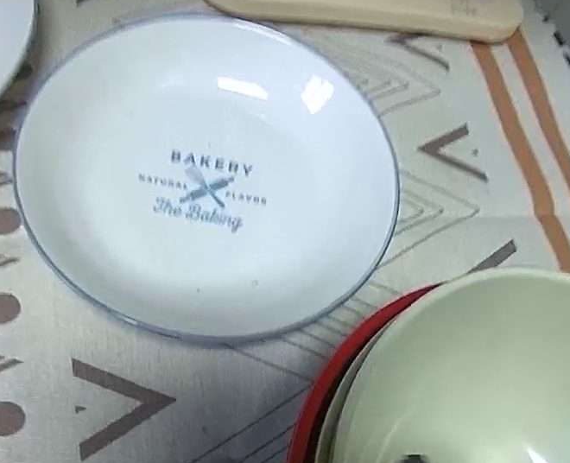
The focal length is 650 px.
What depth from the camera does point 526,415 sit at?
21.4cm

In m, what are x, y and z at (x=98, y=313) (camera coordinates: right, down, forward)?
(-0.079, 0.033, 0.263)

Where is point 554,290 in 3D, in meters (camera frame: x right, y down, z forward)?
(0.089, 0.018, 0.200)

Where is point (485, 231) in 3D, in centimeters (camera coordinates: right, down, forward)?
(10.6, -0.1, 33.1)

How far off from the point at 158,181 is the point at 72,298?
2.70 inches

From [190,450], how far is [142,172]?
12.9 cm

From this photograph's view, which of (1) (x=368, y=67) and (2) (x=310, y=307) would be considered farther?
(1) (x=368, y=67)

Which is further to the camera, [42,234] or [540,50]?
[540,50]

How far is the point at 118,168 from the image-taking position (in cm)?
29.5

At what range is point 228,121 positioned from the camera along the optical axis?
320 mm

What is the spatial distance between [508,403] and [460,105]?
0.711ft

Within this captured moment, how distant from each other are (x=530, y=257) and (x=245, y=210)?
0.505 feet

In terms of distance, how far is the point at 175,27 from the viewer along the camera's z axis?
313 millimetres

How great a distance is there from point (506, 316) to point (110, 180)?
18.4 cm

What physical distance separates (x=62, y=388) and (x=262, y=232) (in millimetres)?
114

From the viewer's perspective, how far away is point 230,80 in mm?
324

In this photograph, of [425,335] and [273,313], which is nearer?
[425,335]

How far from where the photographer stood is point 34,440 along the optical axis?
23.3 cm

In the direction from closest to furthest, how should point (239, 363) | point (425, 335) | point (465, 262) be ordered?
point (425, 335), point (239, 363), point (465, 262)

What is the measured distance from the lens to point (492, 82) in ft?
1.302

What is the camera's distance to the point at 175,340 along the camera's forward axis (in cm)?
26.7

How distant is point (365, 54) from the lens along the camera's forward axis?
0.372 metres

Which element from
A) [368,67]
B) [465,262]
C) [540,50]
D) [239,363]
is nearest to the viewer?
[239,363]
